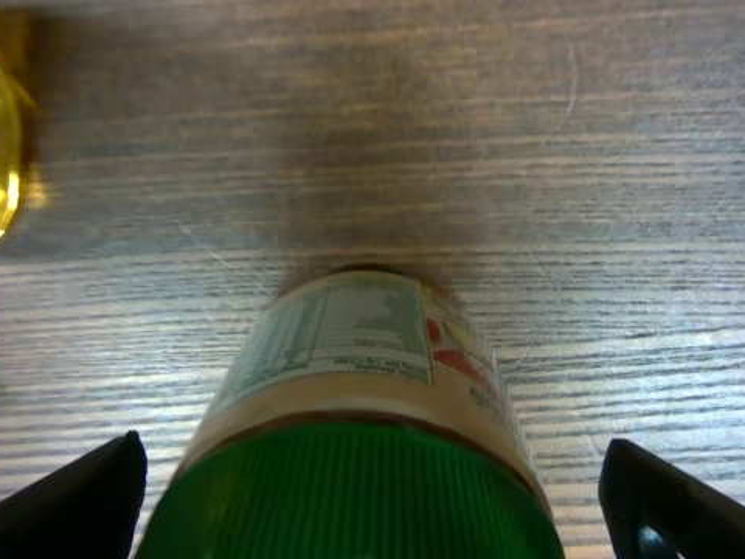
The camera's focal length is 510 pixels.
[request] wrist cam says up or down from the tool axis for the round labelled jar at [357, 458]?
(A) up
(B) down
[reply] A
